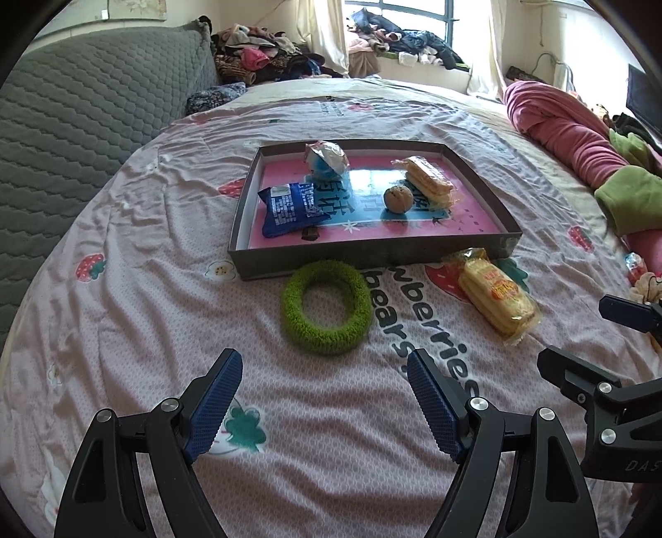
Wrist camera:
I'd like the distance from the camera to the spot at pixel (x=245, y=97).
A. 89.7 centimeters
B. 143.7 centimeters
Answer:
A
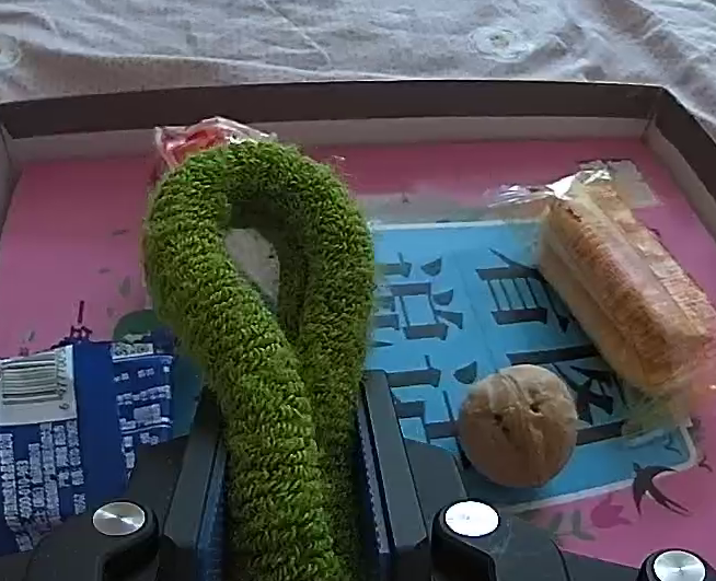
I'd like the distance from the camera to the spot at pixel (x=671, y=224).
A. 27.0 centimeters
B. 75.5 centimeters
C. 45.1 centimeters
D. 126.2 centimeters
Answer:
A
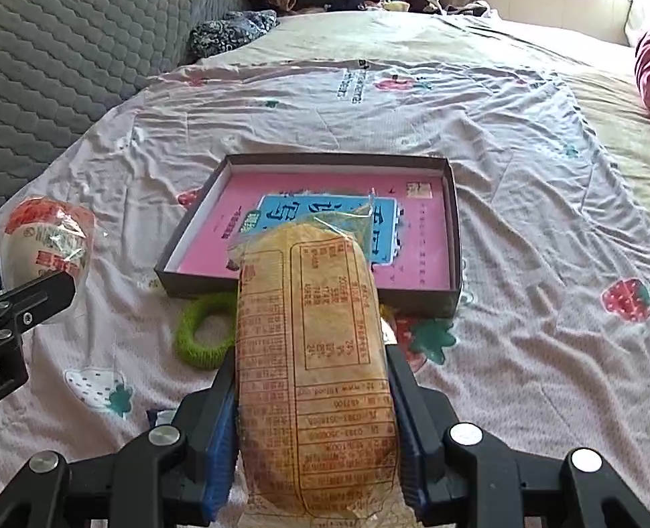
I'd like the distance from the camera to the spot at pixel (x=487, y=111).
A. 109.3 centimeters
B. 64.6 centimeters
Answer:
B
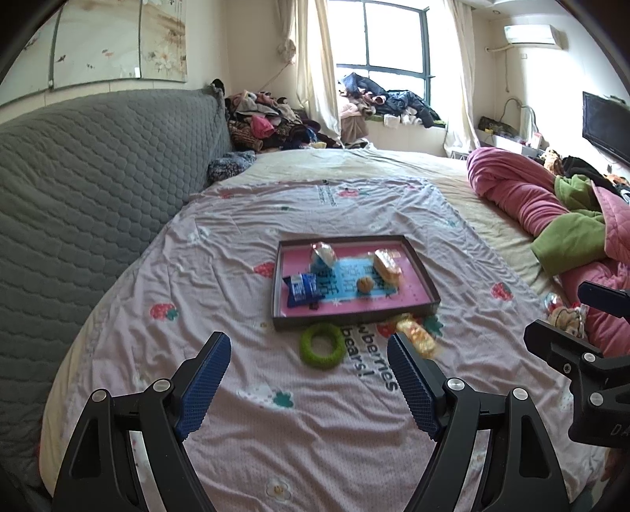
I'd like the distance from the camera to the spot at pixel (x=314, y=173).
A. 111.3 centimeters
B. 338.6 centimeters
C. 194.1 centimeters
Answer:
A
